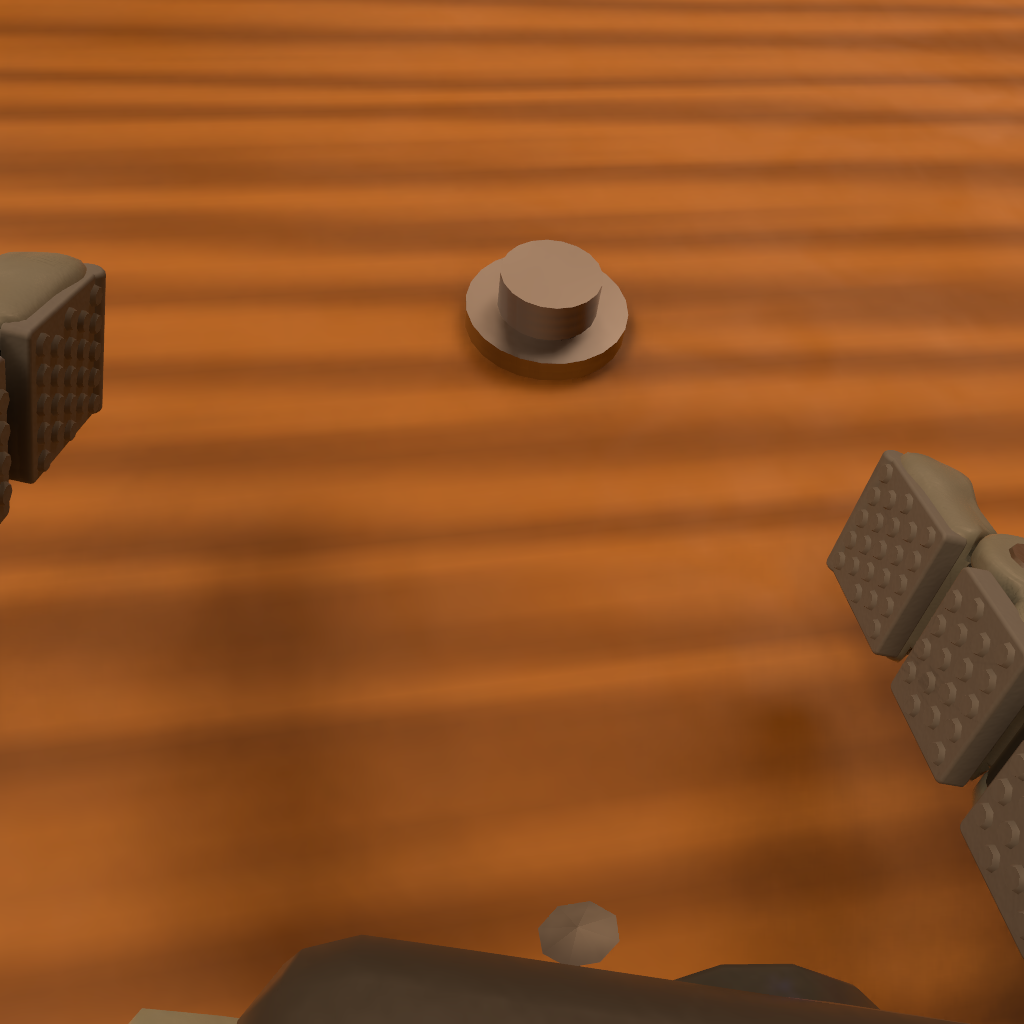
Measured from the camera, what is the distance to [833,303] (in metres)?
0.23

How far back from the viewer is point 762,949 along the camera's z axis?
145 mm

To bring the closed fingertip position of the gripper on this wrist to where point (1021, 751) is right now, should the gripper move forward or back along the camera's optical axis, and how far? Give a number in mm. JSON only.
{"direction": "back", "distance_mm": 40}

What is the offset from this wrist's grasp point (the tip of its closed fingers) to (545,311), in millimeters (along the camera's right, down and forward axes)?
(9, -29, 55)

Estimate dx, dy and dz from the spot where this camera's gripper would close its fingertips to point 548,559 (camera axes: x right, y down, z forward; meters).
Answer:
(0.009, 0.022, 0.034)

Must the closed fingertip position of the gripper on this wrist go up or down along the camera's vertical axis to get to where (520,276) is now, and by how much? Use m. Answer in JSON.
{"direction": "up", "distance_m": 0.037}

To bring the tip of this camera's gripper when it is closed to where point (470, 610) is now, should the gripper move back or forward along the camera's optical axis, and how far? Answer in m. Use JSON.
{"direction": "forward", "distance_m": 0.026}

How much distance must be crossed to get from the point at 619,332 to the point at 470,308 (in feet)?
0.11

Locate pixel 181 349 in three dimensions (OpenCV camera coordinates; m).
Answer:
(-0.069, -0.034, 0.207)

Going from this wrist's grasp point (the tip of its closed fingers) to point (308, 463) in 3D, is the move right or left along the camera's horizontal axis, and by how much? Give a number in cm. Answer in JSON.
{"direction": "left", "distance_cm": 3.8}

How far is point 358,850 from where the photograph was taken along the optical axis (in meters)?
0.15

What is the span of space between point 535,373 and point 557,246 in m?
0.03

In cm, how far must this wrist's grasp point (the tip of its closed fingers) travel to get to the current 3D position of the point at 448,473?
4.5

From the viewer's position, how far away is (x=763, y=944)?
146 millimetres

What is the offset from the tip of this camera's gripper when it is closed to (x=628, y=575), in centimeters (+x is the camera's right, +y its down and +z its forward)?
(2.4, 2.5, 3.3)

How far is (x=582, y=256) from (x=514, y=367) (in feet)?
0.10

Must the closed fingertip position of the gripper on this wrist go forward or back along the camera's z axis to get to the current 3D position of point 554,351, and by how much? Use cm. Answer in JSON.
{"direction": "forward", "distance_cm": 5.9}

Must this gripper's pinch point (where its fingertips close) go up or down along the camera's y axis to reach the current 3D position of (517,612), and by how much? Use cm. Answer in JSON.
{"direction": "down", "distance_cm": 3.1}

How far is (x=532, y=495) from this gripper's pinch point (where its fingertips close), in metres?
0.04

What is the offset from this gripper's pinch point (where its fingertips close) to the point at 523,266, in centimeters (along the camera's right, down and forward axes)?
(0.5, -3.9, 6.1)
